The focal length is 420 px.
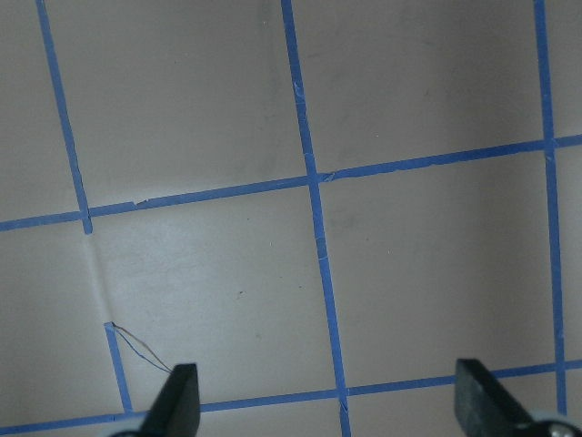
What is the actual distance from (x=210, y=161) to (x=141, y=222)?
0.100m

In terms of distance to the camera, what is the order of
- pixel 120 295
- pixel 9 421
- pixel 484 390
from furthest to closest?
1. pixel 9 421
2. pixel 120 295
3. pixel 484 390

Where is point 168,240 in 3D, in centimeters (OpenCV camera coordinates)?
(-13.3, 2.4, 45.2)

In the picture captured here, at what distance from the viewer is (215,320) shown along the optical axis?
1.523 ft

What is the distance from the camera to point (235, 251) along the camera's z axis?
451 mm

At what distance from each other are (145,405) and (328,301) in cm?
24.3

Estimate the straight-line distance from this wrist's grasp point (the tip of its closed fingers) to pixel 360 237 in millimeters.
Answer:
291

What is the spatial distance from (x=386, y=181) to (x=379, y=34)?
0.143 meters

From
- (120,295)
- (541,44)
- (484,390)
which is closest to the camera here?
(484,390)

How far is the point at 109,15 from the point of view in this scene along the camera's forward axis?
1.368 ft

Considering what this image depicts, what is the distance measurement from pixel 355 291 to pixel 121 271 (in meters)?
0.253

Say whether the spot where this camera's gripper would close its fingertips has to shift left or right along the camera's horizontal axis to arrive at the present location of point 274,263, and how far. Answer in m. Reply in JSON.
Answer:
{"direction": "left", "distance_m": 0.032}

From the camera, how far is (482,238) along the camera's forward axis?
43.8 centimetres

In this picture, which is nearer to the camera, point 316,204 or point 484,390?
point 484,390

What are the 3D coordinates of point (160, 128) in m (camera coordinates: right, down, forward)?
(-0.135, -0.092, 0.433)

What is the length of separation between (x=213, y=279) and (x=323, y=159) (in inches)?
6.84

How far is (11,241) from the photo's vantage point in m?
0.459

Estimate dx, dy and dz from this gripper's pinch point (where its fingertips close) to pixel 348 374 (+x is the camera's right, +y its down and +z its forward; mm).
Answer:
(50, 115, 308)

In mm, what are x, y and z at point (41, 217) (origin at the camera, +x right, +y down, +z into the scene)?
(-270, -2, 452)

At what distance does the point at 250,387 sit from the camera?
1.559 ft

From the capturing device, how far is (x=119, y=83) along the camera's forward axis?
0.427 meters

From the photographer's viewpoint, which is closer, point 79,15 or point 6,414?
point 79,15

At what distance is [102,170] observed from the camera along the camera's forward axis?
1.451 feet

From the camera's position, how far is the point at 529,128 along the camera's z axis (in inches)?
16.48

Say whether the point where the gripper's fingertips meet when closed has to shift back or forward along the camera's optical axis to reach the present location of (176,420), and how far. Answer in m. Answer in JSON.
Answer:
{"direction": "back", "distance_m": 0.042}

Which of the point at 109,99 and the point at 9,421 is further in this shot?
the point at 9,421

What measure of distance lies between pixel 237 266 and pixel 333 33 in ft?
0.836
